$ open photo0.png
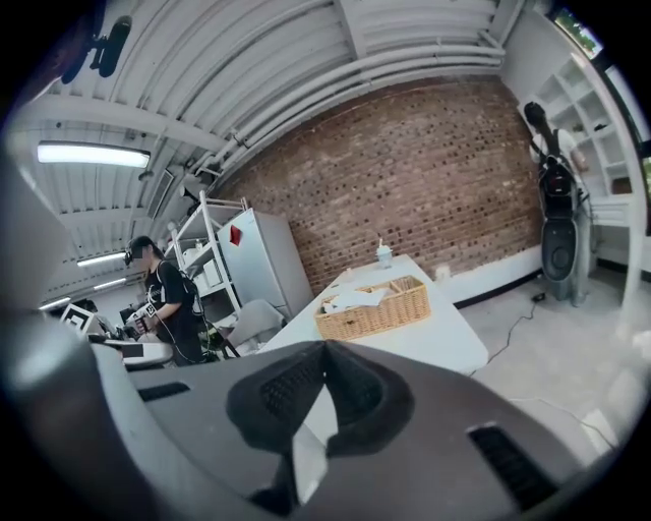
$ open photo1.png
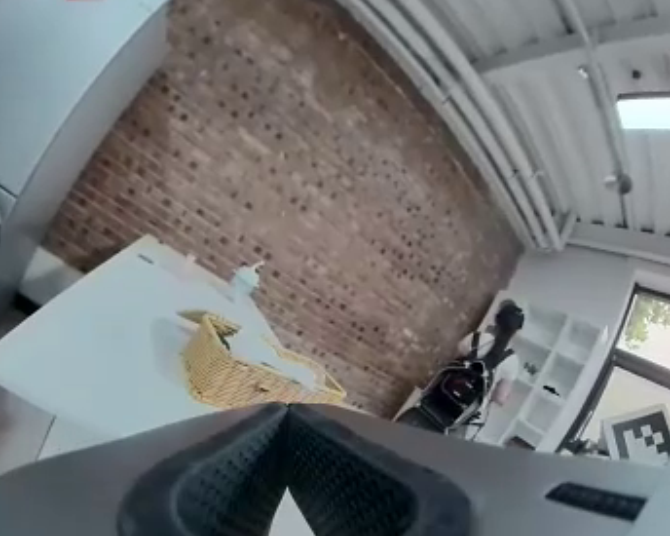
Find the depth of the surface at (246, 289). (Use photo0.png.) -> approx. 1.29 m
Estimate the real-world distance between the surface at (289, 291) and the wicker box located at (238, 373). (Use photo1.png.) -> approx. 1.36 m
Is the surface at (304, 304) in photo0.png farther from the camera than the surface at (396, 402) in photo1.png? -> no
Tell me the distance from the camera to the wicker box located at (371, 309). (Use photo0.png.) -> approx. 0.37 m
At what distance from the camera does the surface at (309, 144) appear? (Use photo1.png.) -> approx. 1.60 m
